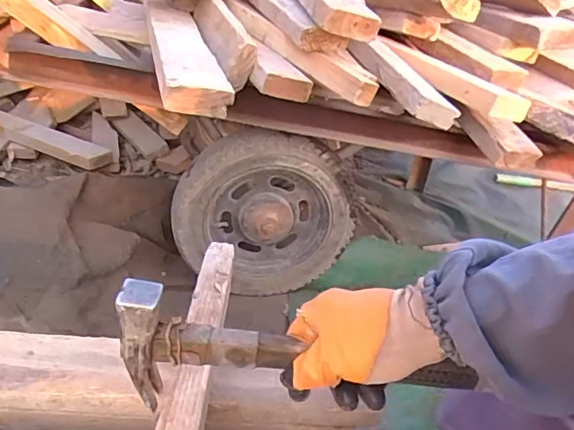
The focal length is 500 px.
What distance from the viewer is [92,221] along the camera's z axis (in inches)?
38.63

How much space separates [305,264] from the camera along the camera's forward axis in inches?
41.16

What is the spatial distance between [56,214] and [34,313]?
0.583ft

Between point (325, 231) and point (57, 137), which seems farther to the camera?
point (57, 137)

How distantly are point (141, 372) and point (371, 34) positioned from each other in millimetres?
571

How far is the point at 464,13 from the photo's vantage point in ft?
2.816

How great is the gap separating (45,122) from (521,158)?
4.488ft

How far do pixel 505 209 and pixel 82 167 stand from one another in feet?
4.085

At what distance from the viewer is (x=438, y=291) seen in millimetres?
370

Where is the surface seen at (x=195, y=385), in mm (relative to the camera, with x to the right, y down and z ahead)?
(-87, 163, 475)

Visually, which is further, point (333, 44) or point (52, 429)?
point (333, 44)

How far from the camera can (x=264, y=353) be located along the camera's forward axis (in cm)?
41.4

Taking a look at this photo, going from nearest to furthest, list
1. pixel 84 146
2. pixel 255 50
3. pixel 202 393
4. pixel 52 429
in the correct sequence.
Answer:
pixel 202 393 < pixel 52 429 < pixel 255 50 < pixel 84 146

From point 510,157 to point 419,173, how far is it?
72.1 cm

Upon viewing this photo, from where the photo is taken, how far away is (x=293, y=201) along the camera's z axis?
1.006m

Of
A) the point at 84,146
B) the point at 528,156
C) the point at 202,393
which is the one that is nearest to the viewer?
the point at 202,393

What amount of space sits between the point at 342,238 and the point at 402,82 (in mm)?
347

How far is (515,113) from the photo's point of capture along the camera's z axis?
835 mm

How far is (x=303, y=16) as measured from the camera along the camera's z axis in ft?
2.718

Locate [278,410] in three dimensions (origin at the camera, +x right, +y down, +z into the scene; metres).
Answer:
(-0.010, 0.227, 0.583)

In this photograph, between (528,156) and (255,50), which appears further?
(528,156)

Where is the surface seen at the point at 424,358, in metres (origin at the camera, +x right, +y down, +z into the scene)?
(0.103, 0.108, 0.383)

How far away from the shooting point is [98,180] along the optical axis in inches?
39.87
